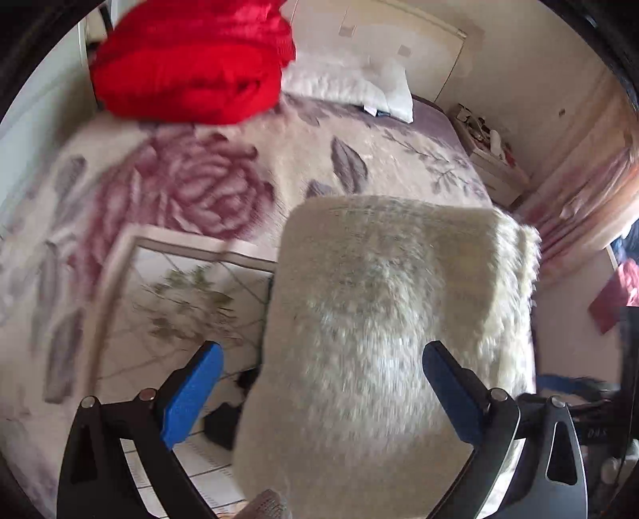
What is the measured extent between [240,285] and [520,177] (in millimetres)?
1239

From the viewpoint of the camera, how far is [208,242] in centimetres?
33.8

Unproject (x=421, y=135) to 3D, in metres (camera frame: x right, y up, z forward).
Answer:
(0.324, 0.438, 0.664)

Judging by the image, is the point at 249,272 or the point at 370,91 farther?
the point at 370,91

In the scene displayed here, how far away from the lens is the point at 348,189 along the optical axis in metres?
0.460

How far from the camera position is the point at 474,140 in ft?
2.573

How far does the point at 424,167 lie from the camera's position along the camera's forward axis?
0.575 metres

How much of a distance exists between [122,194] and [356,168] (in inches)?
19.09

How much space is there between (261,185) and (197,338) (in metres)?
0.283

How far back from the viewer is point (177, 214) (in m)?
0.348

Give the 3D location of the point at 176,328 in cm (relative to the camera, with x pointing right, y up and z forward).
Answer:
(-18.0, -7.2, 26.4)

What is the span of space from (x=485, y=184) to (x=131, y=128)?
51.92 inches

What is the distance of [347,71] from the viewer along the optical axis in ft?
2.032

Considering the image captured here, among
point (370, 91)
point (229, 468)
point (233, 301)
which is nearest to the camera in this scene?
point (229, 468)

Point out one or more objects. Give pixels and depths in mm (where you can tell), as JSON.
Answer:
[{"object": "fuzzy cream garment", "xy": [383, 339]}, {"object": "bed", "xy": [303, 160], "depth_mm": 474}]

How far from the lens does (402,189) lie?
0.502 meters

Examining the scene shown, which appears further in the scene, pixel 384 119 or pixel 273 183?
pixel 384 119

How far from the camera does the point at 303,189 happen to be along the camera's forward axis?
1.420 feet
